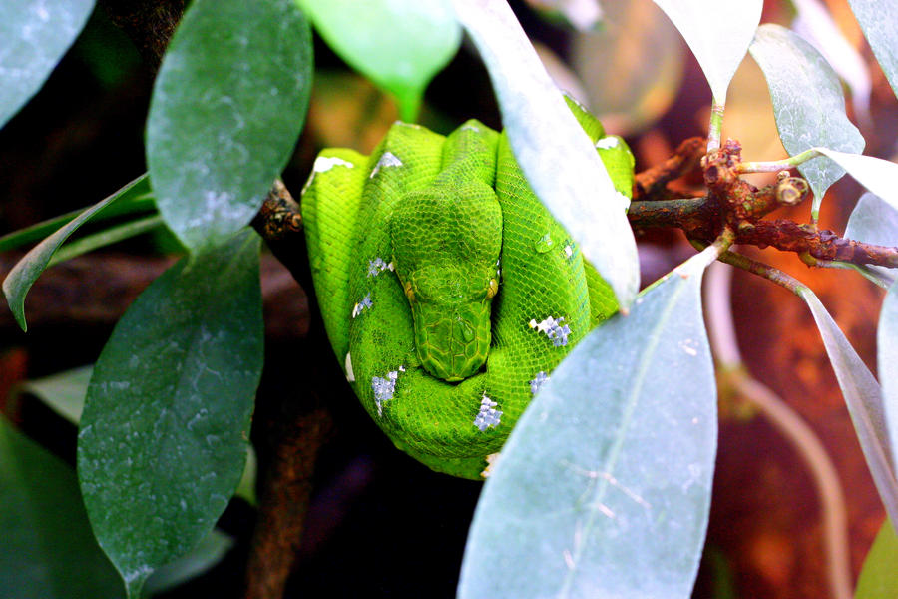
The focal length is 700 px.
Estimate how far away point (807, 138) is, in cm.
28.9
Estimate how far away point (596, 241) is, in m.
0.199
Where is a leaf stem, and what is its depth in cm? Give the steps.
Position in the image: (776, 163)
Opposite edges: (733, 170), (822, 155)
Size in the image = sqrt((822 - 733)^2 + (170 - 155)^2) = 90 px
Actual size ≈ 3.4 cm
Distance = focal length * actual size / size in the image = 700 * 3.4 / 90 = 26.4 cm
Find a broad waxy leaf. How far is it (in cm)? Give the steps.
Position in the image: (805, 104)
Opposite edges: (771, 24), (835, 180)
Size in the image = sqrt((835 - 771)^2 + (180 - 24)^2) = 169 px
Actual size ≈ 7.1 cm
Distance = focal length * actual size / size in the image = 700 * 7.1 / 169 = 29.4 cm
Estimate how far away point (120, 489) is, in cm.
29.0
